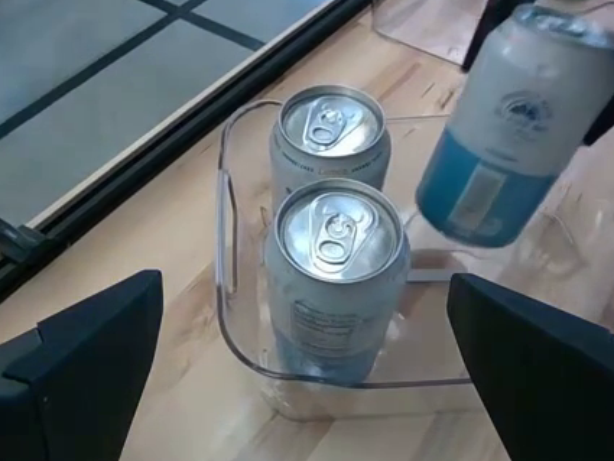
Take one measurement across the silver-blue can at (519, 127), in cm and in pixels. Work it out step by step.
Real size ≈ 5.6 cm
Opposite edges: (459, 96), (573, 156)
Size in the image = √((573 - 459)² + (156 - 96)²) = 129 px
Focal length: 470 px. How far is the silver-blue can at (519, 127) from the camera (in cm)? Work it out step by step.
Distance = focal length · real size / size in the image = 470 · 5.6 / 129 = 20.4 cm
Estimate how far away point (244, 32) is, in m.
2.196
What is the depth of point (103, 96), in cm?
196.6
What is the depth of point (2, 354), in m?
0.065
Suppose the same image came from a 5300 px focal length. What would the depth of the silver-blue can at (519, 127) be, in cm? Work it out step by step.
Distance = focal length · real size / size in the image = 5300 · 5.6 / 129 = 230.1 cm
